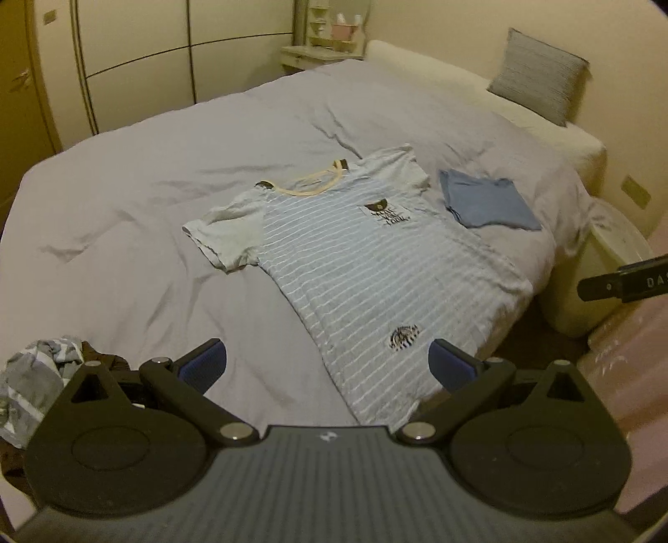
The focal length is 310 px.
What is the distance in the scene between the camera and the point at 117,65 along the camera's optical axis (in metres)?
1.228

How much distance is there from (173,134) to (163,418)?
1148 millimetres

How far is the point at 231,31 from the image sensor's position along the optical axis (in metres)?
1.446

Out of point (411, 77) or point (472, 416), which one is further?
point (411, 77)

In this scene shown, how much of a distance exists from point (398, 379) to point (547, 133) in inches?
45.48

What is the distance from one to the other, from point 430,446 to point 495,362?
0.048 metres

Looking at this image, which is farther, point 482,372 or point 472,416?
point 482,372

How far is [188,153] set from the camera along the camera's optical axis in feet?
2.743

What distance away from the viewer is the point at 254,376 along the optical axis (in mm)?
447

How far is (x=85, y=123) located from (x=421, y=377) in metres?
2.206

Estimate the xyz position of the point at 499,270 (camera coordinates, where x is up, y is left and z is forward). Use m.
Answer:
(0.018, -0.380, 0.622)

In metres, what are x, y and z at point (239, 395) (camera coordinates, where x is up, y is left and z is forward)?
(-0.172, 0.130, 0.424)

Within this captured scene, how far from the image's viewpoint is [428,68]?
1.222 meters

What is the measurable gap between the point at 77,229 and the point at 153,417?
81.5 cm

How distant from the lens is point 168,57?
54.51 inches

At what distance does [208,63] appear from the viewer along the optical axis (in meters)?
1.513

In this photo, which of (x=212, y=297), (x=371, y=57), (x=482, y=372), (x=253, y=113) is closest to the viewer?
(x=482, y=372)

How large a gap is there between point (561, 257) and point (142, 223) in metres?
1.250

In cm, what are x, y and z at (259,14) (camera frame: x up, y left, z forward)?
(171.1, 44.8, 145.0)

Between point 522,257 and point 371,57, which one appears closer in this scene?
point 522,257

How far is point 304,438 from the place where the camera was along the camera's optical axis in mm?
61

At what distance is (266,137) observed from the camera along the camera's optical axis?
3.038 ft

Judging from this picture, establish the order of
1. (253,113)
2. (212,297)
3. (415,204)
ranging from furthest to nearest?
(253,113) → (415,204) → (212,297)
